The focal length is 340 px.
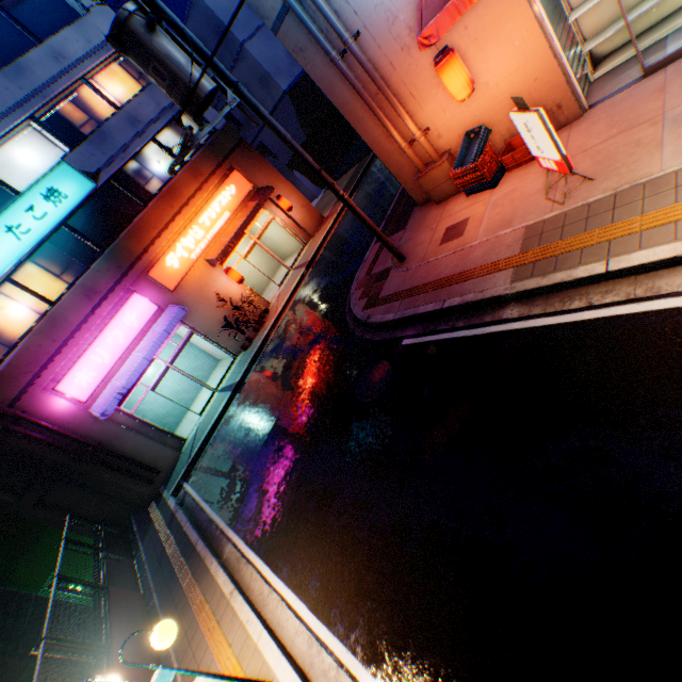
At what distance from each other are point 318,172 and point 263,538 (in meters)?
8.22

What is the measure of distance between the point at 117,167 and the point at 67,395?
9300 mm

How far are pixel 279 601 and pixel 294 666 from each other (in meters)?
1.17

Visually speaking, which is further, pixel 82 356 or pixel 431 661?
pixel 82 356

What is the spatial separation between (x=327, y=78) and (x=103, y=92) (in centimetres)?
1227

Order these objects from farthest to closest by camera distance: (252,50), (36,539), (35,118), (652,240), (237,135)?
(36,539) > (252,50) > (237,135) > (35,118) > (652,240)

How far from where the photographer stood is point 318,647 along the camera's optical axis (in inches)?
191

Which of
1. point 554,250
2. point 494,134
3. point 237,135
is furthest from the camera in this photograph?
point 237,135

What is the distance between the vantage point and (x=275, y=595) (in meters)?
6.02

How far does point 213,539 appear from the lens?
8.68 m

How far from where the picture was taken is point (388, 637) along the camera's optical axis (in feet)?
13.9

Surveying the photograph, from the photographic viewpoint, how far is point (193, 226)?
15641 millimetres

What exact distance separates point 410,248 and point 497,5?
4896 mm

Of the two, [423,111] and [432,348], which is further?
[423,111]

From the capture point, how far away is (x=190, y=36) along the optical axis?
21.3ft

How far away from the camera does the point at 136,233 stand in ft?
46.5

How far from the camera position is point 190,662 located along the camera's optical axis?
6.36 metres

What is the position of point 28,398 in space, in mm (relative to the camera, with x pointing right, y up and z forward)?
(-10727, -1955, 11695)

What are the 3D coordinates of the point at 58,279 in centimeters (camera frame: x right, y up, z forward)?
(-1080, 234, 1302)

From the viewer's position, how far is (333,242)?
54.3 ft

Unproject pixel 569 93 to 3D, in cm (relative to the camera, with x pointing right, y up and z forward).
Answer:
(459, 498, 685)

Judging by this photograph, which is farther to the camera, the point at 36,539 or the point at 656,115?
the point at 36,539

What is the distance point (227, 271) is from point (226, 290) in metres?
1.06
